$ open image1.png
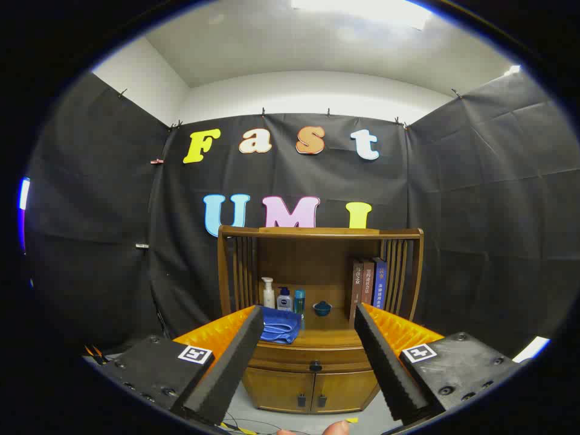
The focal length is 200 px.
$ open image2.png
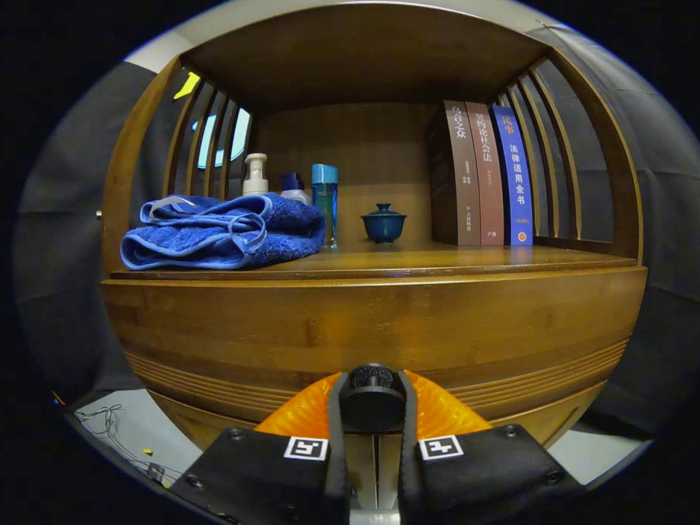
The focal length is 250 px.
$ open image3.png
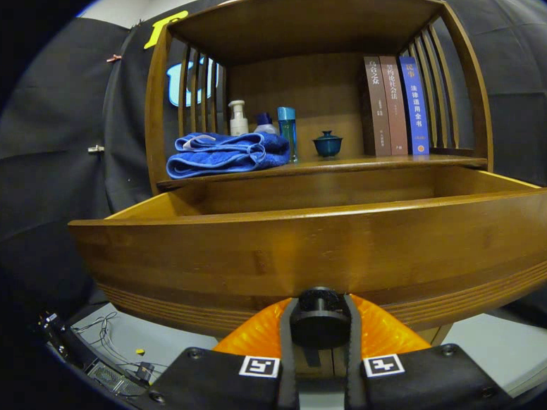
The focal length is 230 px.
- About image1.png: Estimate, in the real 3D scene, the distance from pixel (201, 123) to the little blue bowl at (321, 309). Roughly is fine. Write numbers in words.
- one hundred seventy-five centimetres
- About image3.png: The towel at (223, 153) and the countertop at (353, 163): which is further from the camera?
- the towel
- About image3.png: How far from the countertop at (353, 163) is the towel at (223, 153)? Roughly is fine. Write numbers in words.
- eighteen centimetres
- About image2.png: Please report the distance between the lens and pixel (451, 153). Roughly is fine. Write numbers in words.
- thirty centimetres
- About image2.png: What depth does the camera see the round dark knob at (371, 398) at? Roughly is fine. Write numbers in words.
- eleven centimetres
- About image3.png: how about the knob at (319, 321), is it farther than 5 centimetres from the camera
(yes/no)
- yes
